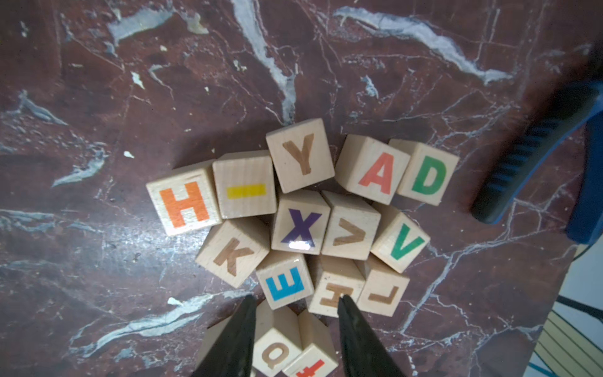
Question: Between the spot at (x=311, y=175) and the spot at (x=161, y=286), which is at greater depth?
Answer: The spot at (x=161, y=286)

Question: Which sits further from the lens, the spot at (x=497, y=166) or the spot at (x=453, y=58)?
Answer: The spot at (x=497, y=166)

Question: What's the spatial distance between the spot at (x=294, y=309) and the spot at (x=453, y=58)?
Answer: 0.20 metres

